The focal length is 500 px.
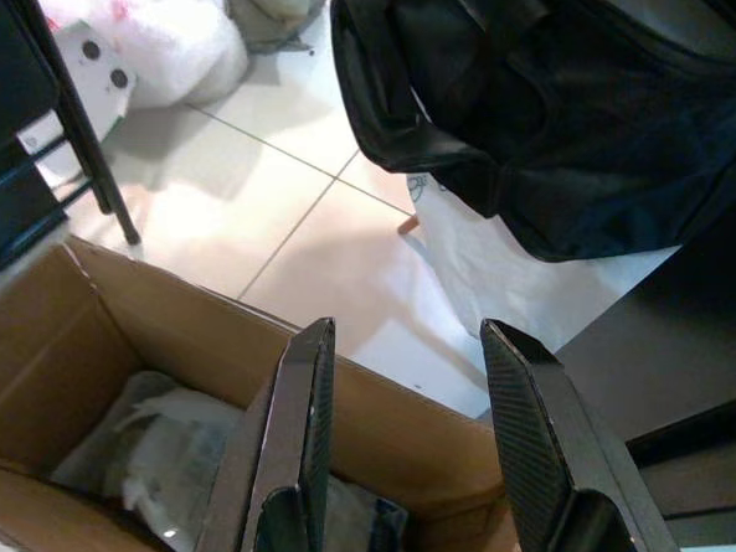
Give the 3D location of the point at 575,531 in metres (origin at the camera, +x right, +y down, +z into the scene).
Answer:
(0.030, 0.037, 0.073)

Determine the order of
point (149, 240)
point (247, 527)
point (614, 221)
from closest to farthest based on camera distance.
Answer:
point (247, 527), point (614, 221), point (149, 240)

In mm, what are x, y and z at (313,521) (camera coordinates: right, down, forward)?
(-8, 36, 75)

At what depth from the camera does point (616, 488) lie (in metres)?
0.07

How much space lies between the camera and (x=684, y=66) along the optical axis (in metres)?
0.30

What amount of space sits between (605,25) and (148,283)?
39.1 cm

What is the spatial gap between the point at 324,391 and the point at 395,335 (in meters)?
0.80

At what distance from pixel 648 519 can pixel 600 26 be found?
1.095 ft

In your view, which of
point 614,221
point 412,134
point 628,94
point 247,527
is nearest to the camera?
point 247,527

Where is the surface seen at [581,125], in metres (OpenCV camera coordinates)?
(0.153, -0.108, 0.359)

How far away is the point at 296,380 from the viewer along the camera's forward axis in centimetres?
8.5

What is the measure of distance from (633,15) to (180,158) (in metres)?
0.89

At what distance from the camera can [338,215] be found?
988mm

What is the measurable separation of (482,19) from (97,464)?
61.0 cm

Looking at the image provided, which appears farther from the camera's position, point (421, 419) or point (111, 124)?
point (111, 124)

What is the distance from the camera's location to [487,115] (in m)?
0.43

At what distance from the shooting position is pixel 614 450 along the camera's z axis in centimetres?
7.4

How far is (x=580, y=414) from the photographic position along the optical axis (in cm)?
7.9

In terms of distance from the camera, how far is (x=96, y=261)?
435 mm

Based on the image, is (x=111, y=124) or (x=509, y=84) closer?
(x=509, y=84)

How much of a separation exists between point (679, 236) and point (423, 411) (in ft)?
0.85

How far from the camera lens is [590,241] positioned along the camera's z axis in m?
0.43

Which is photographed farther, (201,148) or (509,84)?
(201,148)
